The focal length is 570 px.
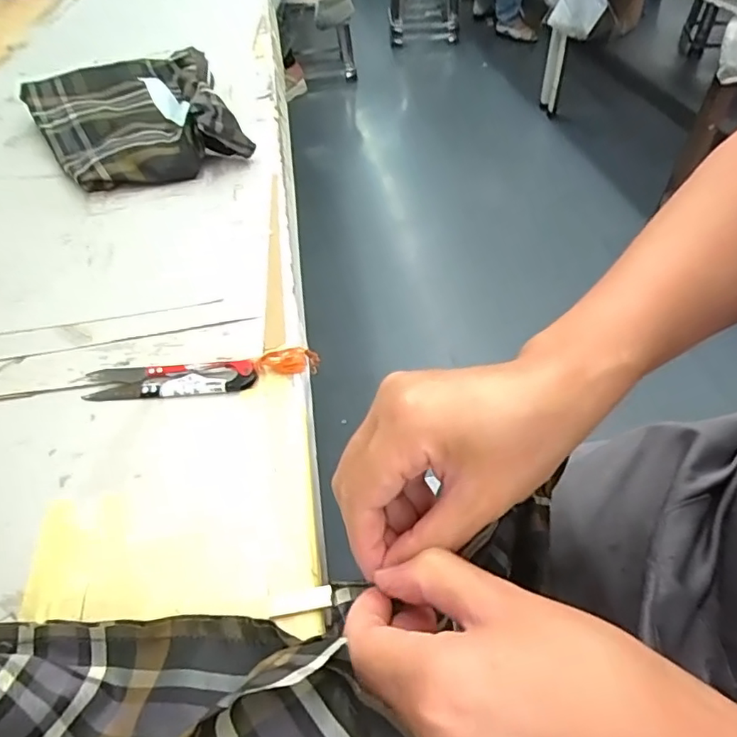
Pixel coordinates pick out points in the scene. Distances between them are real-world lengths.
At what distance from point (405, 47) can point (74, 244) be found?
2.332 m

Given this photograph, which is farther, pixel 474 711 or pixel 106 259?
pixel 106 259

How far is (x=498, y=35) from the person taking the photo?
2.374 meters

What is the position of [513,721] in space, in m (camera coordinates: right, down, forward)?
(0.042, 0.102, 0.163)

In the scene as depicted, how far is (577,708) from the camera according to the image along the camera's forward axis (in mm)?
167

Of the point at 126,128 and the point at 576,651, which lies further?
the point at 126,128

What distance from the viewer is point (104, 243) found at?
45.8cm

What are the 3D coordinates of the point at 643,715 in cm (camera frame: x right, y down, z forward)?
(8.2, 10.3, 16.8)

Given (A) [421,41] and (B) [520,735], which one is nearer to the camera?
(B) [520,735]

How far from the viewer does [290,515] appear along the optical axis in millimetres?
288

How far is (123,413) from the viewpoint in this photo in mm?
334

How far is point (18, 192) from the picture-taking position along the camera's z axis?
21.01 inches

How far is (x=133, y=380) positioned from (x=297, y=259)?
0.517 ft

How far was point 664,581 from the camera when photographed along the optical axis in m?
0.371

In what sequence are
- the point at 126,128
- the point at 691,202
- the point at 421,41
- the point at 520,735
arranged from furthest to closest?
the point at 421,41, the point at 126,128, the point at 691,202, the point at 520,735

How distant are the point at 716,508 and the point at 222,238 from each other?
1.363 feet

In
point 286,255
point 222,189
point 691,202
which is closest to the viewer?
point 691,202

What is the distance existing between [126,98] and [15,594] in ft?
1.831

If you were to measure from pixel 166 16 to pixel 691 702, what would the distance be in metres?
1.256

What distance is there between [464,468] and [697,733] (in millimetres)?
107

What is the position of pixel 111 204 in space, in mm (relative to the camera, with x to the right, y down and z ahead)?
(-227, -145, 499)

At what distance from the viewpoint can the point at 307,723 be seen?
0.599 feet

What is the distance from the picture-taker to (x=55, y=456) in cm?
31.4
